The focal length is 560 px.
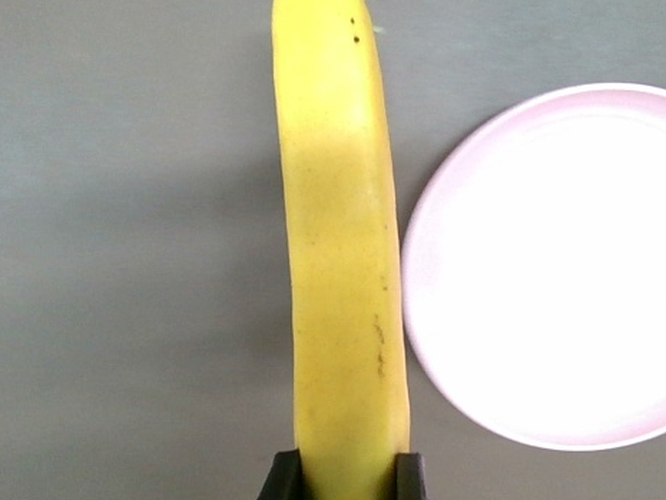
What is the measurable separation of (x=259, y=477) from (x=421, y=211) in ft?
0.655

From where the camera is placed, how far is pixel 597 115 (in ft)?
0.878

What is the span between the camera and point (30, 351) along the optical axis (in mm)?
353

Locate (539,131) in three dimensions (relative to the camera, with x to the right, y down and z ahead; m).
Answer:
(0.104, -0.060, 0.274)

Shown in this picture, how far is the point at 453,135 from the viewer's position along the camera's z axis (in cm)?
29.1

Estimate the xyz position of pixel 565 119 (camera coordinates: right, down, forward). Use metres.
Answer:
(0.116, -0.065, 0.271)

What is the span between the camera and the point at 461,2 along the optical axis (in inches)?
10.93

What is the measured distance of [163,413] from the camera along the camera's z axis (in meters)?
0.349

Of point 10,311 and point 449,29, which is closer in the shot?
point 449,29

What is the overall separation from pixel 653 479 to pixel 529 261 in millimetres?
164

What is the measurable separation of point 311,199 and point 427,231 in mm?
158

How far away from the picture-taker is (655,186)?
273 millimetres

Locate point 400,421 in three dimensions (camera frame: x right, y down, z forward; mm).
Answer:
(17, 45, 140)

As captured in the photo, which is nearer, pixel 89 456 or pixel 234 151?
pixel 234 151

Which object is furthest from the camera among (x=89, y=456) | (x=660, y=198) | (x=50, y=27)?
(x=89, y=456)

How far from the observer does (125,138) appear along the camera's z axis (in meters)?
0.317

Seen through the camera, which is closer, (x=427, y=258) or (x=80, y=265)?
(x=427, y=258)

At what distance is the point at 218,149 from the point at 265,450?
0.603ft

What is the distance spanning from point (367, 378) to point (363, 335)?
0.035 feet

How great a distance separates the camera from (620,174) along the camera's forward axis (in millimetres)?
274

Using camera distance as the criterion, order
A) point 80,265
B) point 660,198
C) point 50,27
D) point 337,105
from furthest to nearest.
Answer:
point 80,265
point 50,27
point 660,198
point 337,105

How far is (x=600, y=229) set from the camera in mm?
282

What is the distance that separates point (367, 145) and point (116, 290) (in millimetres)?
245
